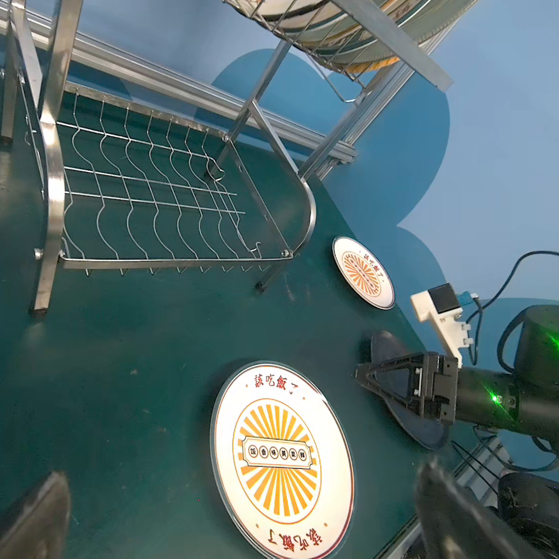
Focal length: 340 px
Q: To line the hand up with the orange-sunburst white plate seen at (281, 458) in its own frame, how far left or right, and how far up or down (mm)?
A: right by 43 mm; down by 254 mm
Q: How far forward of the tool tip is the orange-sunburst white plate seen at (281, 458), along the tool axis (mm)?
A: 194 mm
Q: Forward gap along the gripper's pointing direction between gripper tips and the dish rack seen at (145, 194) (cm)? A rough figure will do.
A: 41 cm
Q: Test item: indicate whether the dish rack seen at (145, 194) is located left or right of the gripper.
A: left
